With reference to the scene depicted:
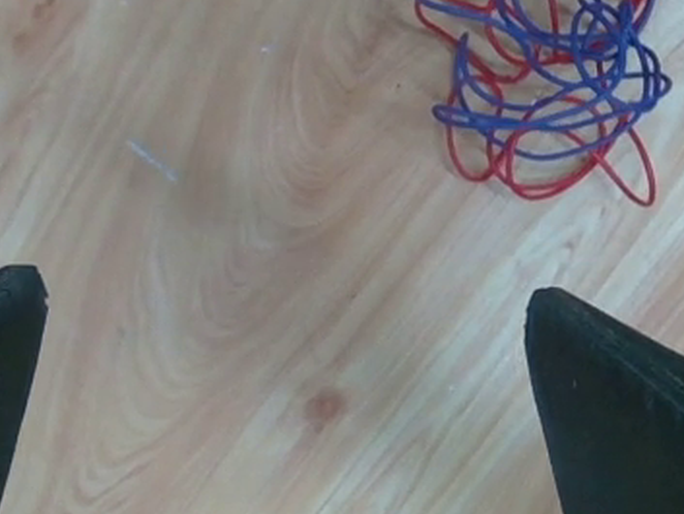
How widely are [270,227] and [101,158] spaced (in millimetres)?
62

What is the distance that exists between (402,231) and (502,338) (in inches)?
1.99

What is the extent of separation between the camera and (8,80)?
0.273 m

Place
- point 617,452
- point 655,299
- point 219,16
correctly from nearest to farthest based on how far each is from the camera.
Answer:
point 617,452
point 219,16
point 655,299

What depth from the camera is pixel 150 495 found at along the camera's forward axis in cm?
31.2

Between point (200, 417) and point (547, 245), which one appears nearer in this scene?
point (547, 245)

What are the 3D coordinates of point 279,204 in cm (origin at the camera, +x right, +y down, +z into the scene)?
(-2.1, -1.8, 28.1)

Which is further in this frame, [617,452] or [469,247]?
[469,247]

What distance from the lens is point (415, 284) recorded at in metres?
0.287

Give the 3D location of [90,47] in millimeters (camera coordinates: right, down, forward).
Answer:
(-84, -70, 269)

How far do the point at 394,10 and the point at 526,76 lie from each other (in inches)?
1.84

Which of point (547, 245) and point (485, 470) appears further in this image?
point (485, 470)

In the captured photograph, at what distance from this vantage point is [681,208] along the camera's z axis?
0.277 metres

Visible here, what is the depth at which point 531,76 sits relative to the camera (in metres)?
0.267

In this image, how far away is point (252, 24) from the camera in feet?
0.871

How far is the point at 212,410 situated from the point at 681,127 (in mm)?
184

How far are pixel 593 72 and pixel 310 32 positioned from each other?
0.297ft

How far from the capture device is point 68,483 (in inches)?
12.29

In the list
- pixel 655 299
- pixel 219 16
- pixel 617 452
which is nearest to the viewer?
pixel 617 452

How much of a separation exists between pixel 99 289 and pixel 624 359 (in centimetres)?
21.9

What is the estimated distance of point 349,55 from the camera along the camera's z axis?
26.7 cm

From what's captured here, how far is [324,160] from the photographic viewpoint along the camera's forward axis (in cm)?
27.7

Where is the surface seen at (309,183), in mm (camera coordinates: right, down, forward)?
(-11, -25, 279)
